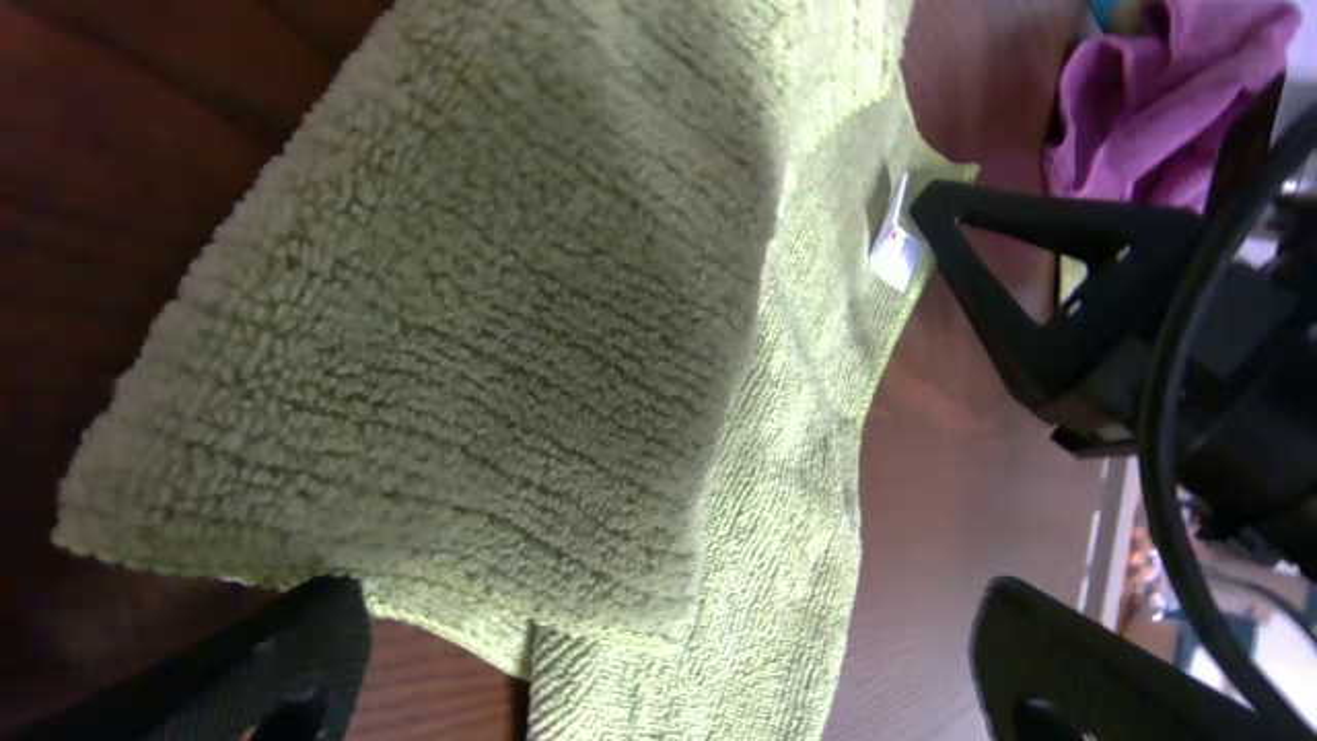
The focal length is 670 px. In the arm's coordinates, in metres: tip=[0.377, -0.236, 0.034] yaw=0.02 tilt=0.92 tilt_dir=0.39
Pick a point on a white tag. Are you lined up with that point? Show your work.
White tag: at (898, 248)
Spot straight below the gripper: (561, 567)
Error right in the picture ≈ 0.165 m
Error up in the picture ≈ 0.055 m
Picture right, in the arm's axes = (cos(yaw), sin(yaw)) = (cos(0.02), sin(0.02)) = (1.000, 0.020)
Picture up, in the arm's axes = (-sin(yaw), cos(yaw)) = (-0.020, 1.000)
Move = error right * picture right + error up * picture up = 0.165 * (1.000, 0.020) + 0.055 * (-0.020, 1.000) = (0.164, 0.058) m
Target = tip + move = (0.377, -0.236) + (0.164, 0.058) = (0.541, -0.178) m
Length of the move = sqrt(0.164^2 + 0.058^2) = 0.174 m
Lined up (within 0.02 m)? 0.174 >= 0.02, so no
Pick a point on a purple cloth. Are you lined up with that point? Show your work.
Purple cloth: at (1159, 89)
Spot straight below the gripper: (561, 567)
Error right in the picture ≈ 0.410 m
Error up in the picture ≈ 0.148 m
Picture right, in the arm's axes = (cos(yaw), sin(yaw)) = (cos(0.02), sin(0.02)) = (1.000, 0.020)
Picture up, in the arm's axes = (-sin(yaw), cos(yaw)) = (-0.020, 1.000)
Move = error right * picture right + error up * picture up = 0.410 * (1.000, 0.020) + 0.148 * (-0.020, 1.000) = (0.407, 0.156) m
Target = tip + move = (0.377, -0.236) + (0.407, 0.156) = (0.784, -0.080) m
Length of the move = sqrt(0.407^2 + 0.156^2) = 0.436 m
Lined up (within 0.02 m)? 0.436 >= 0.02, so no
